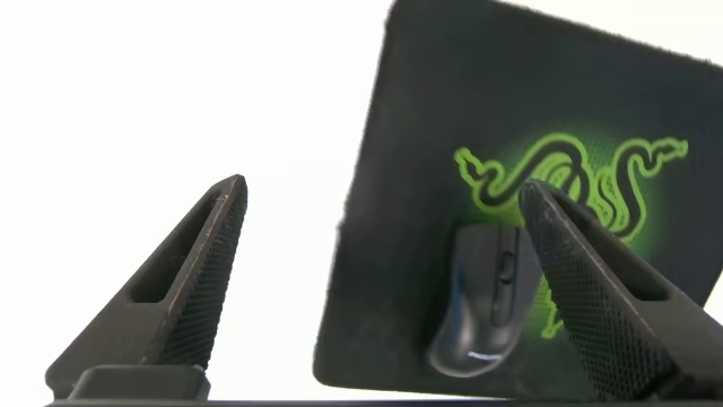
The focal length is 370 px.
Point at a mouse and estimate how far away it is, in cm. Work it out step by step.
Position in the image: (486, 300)
Opposite edges: (450, 293), (528, 313)
Size in pixels = √((528 - 450)² + (313 - 293)²) = 81 px
Physical size ≈ 4.7 cm
Depth = focal length × physical size / size in pixels = 370 × 4.7 / 81 = 21.5 cm
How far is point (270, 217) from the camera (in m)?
0.207
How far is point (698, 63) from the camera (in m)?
0.216
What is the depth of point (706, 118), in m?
0.226
